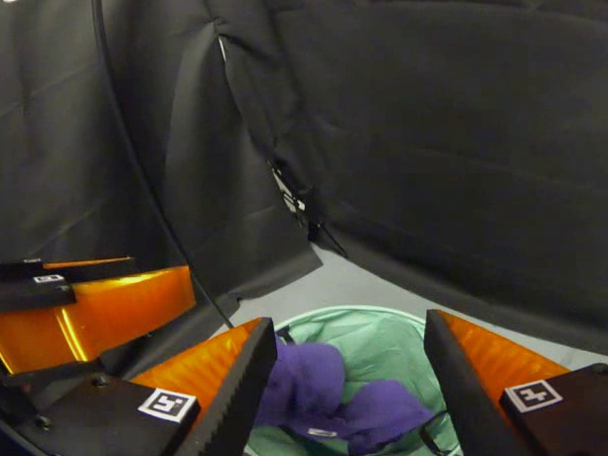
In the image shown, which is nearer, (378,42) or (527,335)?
(378,42)

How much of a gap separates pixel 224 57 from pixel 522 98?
2.689 ft

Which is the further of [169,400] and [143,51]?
[143,51]

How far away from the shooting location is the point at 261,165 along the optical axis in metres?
1.044

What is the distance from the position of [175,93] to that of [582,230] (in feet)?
3.590

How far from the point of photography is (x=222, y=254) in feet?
3.642

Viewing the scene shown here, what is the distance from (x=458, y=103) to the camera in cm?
49.6

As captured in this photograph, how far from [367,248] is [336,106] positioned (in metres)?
0.481

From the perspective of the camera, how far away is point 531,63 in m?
0.357

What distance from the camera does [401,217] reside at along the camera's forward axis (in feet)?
2.516

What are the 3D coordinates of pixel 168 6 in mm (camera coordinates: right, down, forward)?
(-417, -681, 630)

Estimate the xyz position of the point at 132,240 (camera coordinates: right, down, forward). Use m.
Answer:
(-0.586, 0.067, 0.978)

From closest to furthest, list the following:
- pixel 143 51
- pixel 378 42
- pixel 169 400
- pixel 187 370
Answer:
pixel 169 400
pixel 187 370
pixel 378 42
pixel 143 51

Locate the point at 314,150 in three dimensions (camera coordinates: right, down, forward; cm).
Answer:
(2.7, -24.1, 85.2)

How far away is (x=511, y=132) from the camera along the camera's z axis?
46.1 cm

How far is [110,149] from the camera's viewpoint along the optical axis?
773 millimetres

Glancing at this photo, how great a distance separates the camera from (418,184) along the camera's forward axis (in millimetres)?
672

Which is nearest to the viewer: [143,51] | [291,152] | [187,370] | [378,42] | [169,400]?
[169,400]

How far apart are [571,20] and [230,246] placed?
3.872 feet

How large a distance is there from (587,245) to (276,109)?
912 mm

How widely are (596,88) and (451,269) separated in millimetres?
601

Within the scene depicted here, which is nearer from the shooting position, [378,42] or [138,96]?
[378,42]

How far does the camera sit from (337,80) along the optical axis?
0.645 m
